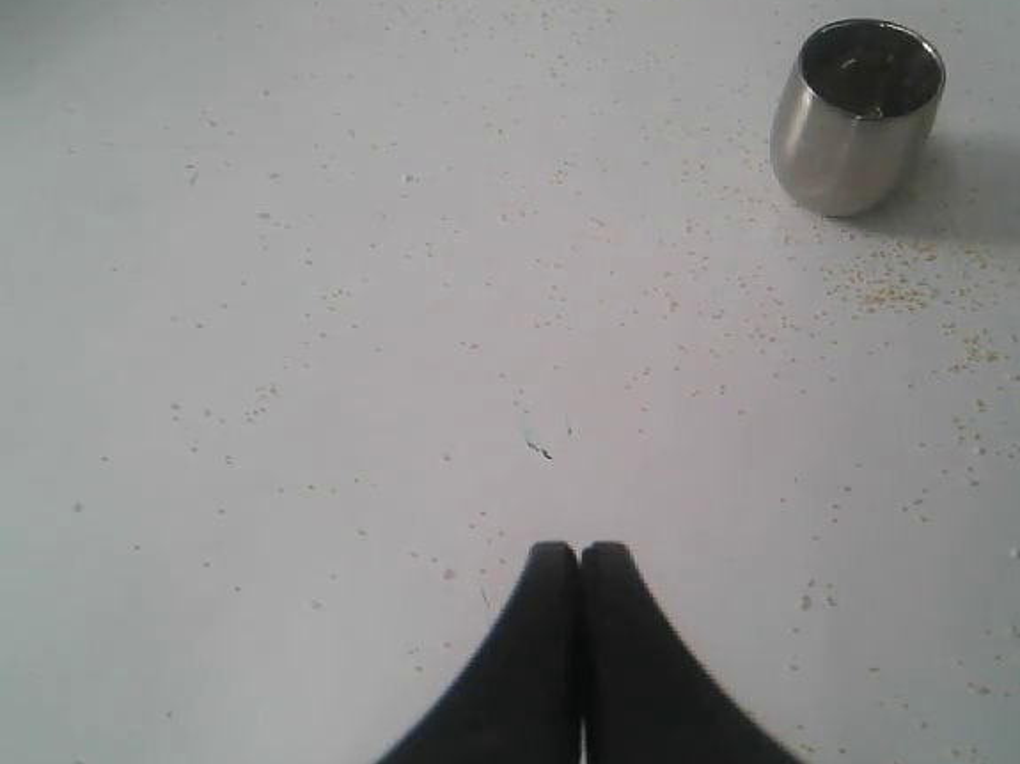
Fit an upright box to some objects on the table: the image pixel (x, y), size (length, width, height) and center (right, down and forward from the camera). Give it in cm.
1. stainless steel cup: [859, 101], [7.1, 6.7, 7.8], [16.9, -12.7, 42.7] cm

